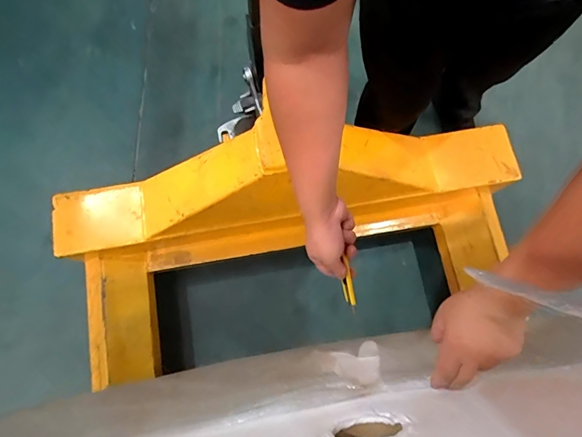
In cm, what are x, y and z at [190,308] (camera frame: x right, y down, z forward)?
(-28.9, 25.8, 110.0)

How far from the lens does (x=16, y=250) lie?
3.761 feet

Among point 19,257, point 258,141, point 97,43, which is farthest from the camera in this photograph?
point 97,43

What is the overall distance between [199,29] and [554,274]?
1.41 m

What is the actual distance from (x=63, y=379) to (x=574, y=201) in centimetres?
116.3

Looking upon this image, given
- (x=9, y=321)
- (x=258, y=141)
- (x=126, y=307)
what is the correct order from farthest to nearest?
(x=9, y=321) → (x=126, y=307) → (x=258, y=141)

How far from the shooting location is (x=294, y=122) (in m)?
0.39

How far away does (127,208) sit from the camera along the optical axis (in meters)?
0.90

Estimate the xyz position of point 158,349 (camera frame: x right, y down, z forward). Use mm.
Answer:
(-335, 330, 964)

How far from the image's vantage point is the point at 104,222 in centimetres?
87.8

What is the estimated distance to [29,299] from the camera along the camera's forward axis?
3.470ft

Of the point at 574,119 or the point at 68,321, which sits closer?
the point at 68,321

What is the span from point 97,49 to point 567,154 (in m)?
1.72

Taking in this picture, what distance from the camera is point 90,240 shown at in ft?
2.82

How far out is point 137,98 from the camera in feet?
5.30

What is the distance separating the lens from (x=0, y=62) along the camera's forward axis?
1255 mm

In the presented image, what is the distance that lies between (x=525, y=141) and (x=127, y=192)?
4.229ft

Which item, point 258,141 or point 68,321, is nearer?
point 258,141

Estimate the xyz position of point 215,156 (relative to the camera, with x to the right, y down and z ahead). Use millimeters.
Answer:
(-157, -128, 797)

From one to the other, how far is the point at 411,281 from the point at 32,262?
3.697ft

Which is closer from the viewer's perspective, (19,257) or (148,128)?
(19,257)

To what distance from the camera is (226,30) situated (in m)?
1.44

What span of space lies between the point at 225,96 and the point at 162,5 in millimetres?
372
